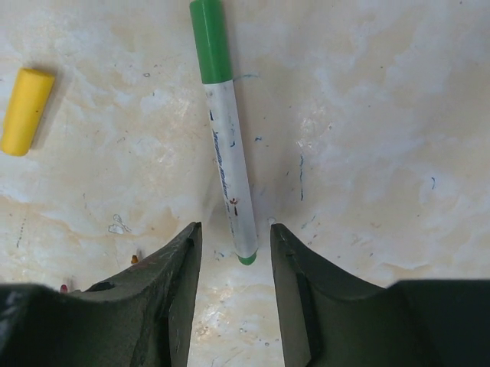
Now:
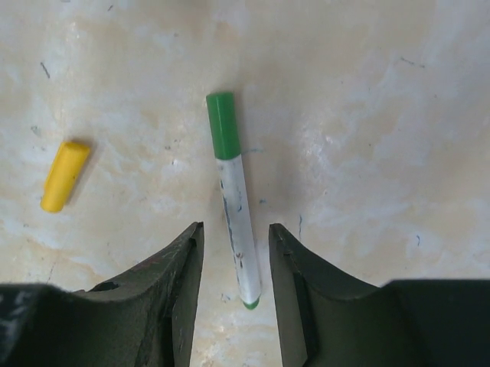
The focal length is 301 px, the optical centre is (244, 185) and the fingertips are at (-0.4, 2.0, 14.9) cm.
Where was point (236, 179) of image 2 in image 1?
[228, 107]
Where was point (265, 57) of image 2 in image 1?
out of view
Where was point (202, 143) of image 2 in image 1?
[187, 68]
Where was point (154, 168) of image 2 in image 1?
[132, 101]
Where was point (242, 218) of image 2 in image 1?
[235, 156]
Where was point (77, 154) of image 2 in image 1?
[39, 81]
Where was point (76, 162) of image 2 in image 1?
[38, 93]
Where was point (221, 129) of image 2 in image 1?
[209, 43]
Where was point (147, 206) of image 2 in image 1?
[126, 148]
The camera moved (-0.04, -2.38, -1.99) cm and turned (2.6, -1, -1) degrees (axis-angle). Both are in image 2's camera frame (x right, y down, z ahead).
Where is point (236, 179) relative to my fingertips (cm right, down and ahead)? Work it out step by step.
Match in image 1: (228, 107)
Lens distortion: small
Without the rotation = (228, 107) rotated by (-2.6, 1, 1) degrees = (235, 121)
Parallax in y = 121 − 179 = -58 px
Pixels from centre = 121 − 185 = -64 px
Depth = (focal length × move down − pixels from centre × move ahead) ÷ parallax = (301 × (-2.38) − (-64) × (-1.99)) ÷ (-58) = (-716.38 − 127.36) ÷ (-58) = -843.74 ÷ (-58) = 14.5 cm
Right of the camera = (x − centre x) × depth ÷ focal length = (236 − 244) × 14.5 ÷ 301 = -0.4 cm
Down from the camera = (y − centre y) × depth ÷ focal length = (179 − 185) × 14.5 ÷ 301 = -0.3 cm
Offset = (right, down, depth) − fingertips = (-0.4, -0.3, 14.5) − (-0.4, 2.0, 14.9) = (0.0, -2.3, -0.4) cm
If I closed now, would that point be between the fingertips? no
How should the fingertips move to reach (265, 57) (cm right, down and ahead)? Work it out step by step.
Match in image 1: out of view, so can't triangulate
Depth ≈ 13.6 cm
Right of the camera = (x − centre x) × depth ÷ focal length = (265 − 244) × 13.6 ÷ 301 = 0.9 cm
Down from the camera = (y − centre y) × depth ÷ focal length = (57 − 185) × 13.6 ÷ 301 = -5.8 cm
Offset = (right, down, depth) − fingertips = (0.9, -5.8, 13.6) − (-0.4, 2.0, 14.9) = (1.3, -7.8, -1.3) cm
If I closed now, would that point be between the fingertips? no
